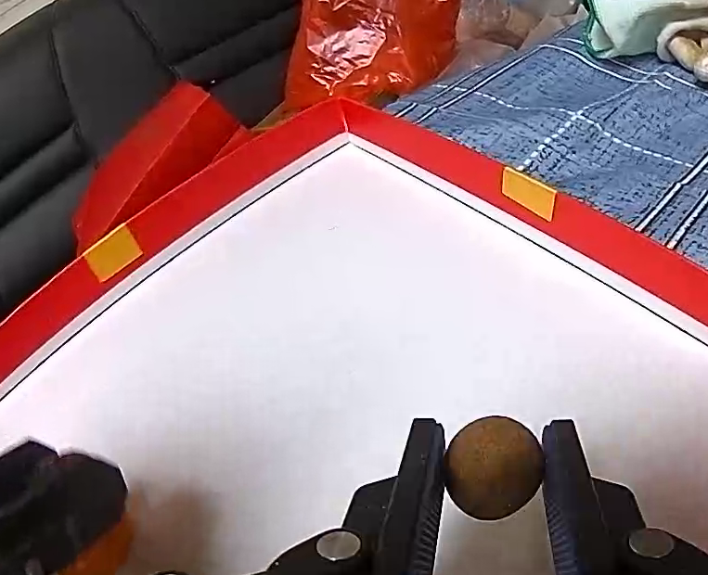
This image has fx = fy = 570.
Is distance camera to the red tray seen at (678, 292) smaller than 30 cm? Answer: Yes
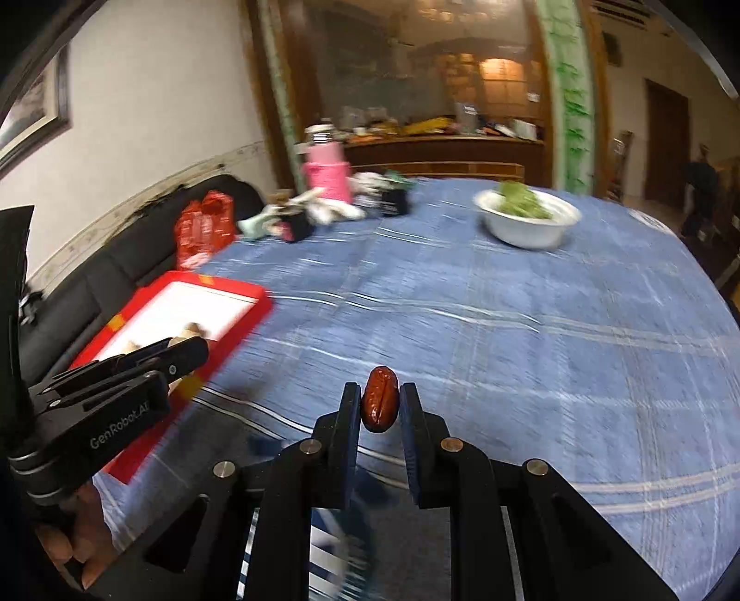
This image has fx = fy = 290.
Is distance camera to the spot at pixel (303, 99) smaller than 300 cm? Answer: Yes
